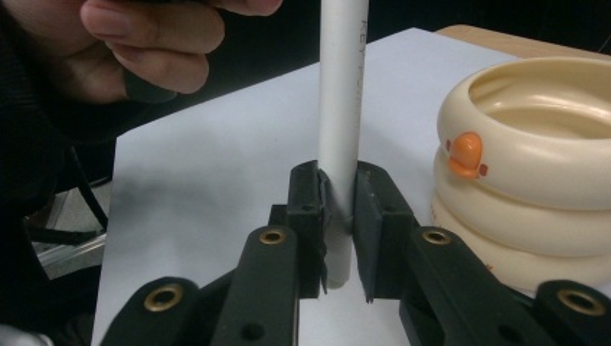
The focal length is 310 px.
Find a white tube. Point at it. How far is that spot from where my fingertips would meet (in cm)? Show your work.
Where the fingertips would meet: at (329, 191), depth: about 11.2 cm
White tube: at (336, 156), depth: about 8.5 cm
Forward = object depth - fingertip depth = 8.5 - 11.2 = -2.7 cm
Right of the fingertips: about 0.0 cm
Down from the fingertips: about -1.1 cm
Distance = sqrt(forward^2 + right^2 + down^2) = sqrt((-2.7)^2 + 0.0^2 + (-1.1)^2) = 2.9 cm
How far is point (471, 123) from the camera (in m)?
0.145
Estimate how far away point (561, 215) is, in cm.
13.5
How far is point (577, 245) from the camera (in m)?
0.140
